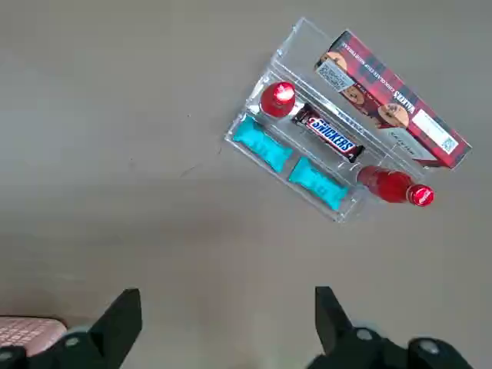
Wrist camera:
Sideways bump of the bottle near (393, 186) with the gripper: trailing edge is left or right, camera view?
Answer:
Left
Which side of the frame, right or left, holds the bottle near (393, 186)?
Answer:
Right
